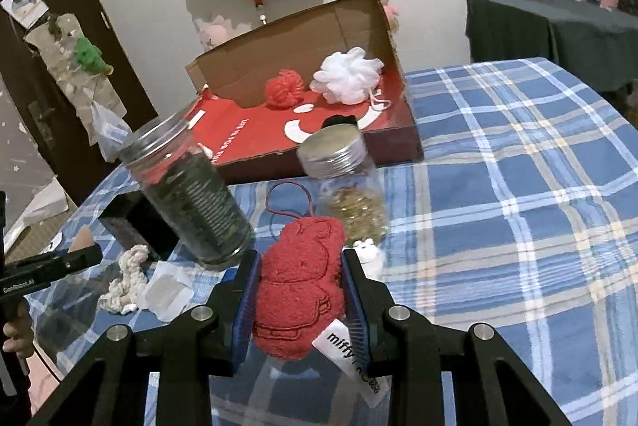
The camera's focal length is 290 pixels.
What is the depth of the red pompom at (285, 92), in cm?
46.1
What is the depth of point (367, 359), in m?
0.062
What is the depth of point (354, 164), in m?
0.163
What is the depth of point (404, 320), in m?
0.068
